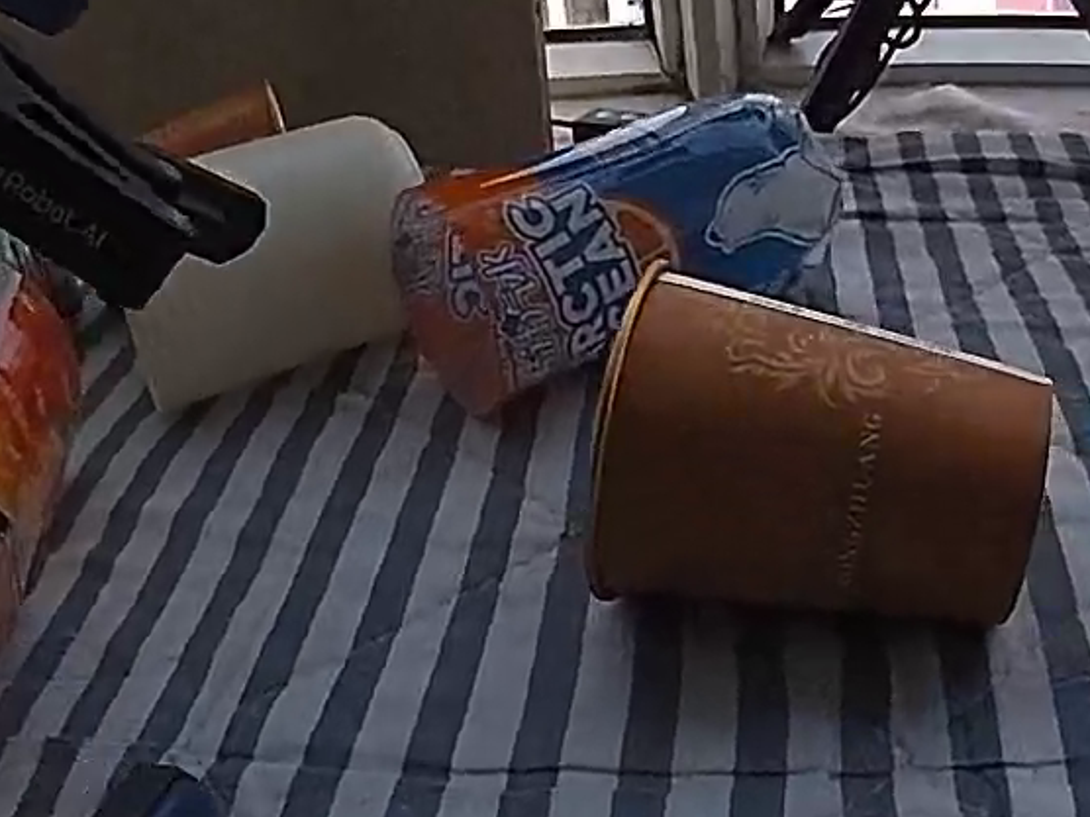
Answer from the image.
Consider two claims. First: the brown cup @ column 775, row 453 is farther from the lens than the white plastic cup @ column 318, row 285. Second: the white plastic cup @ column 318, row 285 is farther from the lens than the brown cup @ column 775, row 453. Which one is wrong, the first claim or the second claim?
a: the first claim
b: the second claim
a: the first claim
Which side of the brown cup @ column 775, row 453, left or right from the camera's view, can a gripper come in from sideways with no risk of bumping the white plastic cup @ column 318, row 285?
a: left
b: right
b: right
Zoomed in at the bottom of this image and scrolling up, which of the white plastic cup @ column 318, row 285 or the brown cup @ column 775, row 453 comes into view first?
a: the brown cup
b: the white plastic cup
a: the brown cup
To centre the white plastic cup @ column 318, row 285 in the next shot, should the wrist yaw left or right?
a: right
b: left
b: left
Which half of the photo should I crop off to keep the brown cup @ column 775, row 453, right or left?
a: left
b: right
a: left
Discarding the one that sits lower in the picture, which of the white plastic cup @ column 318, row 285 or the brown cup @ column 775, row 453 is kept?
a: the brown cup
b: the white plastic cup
b: the white plastic cup
